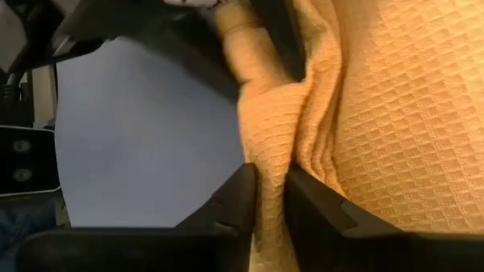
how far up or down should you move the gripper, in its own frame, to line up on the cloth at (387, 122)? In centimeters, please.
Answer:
up: 2 cm
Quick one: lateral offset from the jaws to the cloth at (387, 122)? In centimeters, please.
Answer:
right: 4 cm
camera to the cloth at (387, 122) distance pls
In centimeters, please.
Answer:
10 cm
